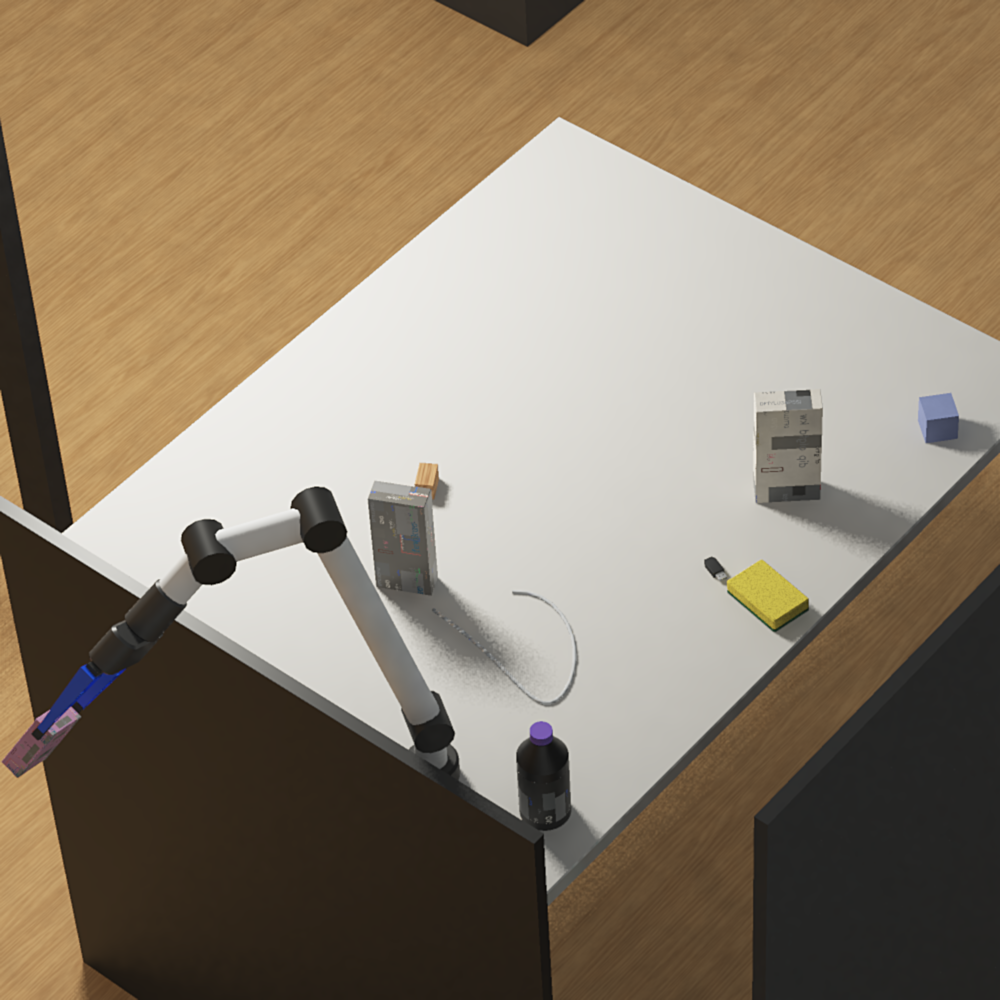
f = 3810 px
Query: The spot at (144, 43) — depth?
Result: 7.52 m
Query: What depth does the camera see the bottle at (543, 779) at?
Result: 4.90 m
Query: Is the spot at (449, 720) in front of the spot at (33, 330), as seen from the camera? Write 1 for yes and 0 for no.
Result: 1
Query: Estimate how far from the lens the box at (403, 537) is.
Result: 5.19 m
Query: For this image, determine the depth of the spot at (447, 733).
Result: 4.95 m
Query: Depth-wise, the spot at (341, 843) or the spot at (391, 39): which comes first?
Result: the spot at (341, 843)
